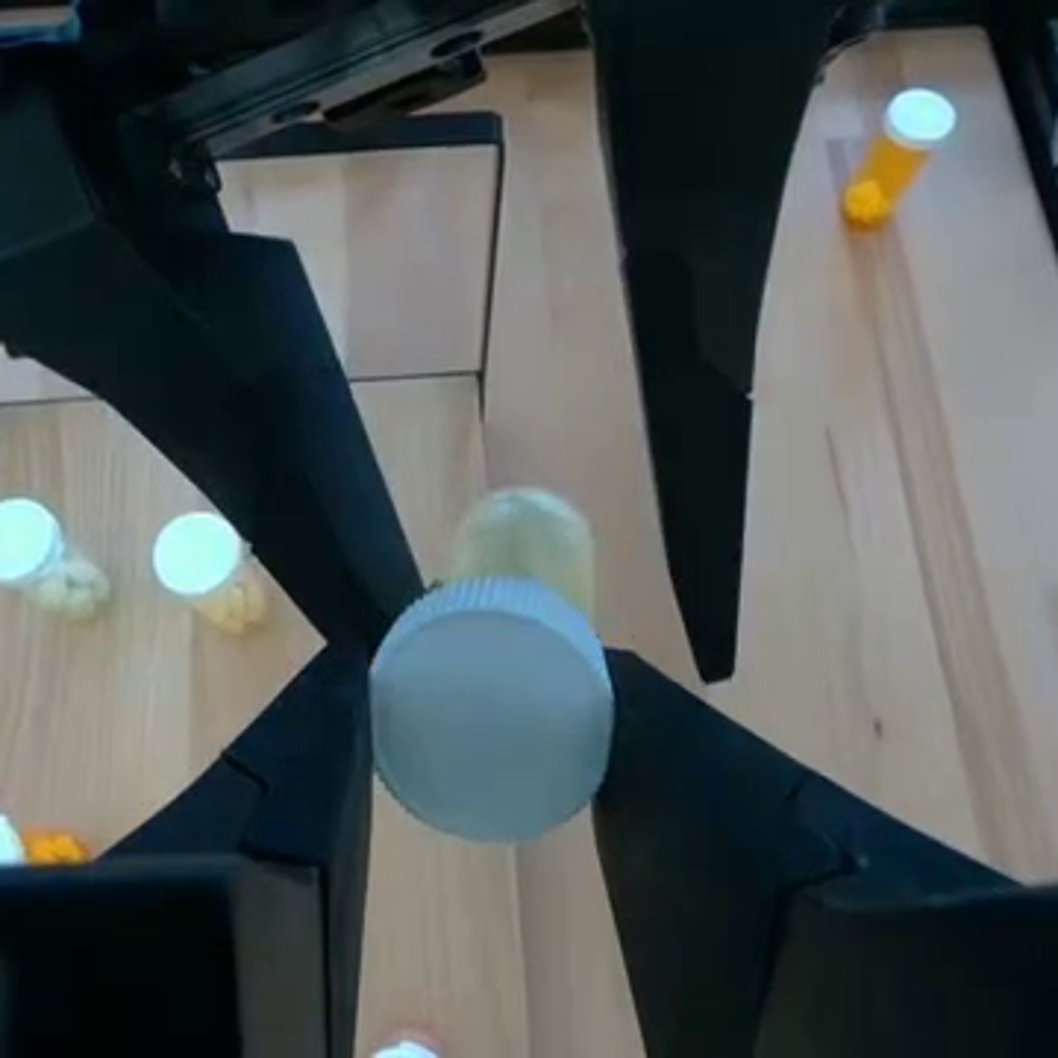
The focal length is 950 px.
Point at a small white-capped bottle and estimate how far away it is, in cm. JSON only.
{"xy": [24, 556], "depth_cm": 29.9}
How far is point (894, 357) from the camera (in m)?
0.429
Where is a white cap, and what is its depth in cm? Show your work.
Position in the image: (495, 695)
Opposite edges: (492, 580), (492, 839)
Span in the image = 839 - 580 = 259 px
Physical span ≈ 2.8 cm
Depth = focal length · physical span / span in the image = 950 · 2.8 / 259 = 10.3 cm
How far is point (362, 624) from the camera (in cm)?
12.3
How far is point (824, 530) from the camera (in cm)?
40.1
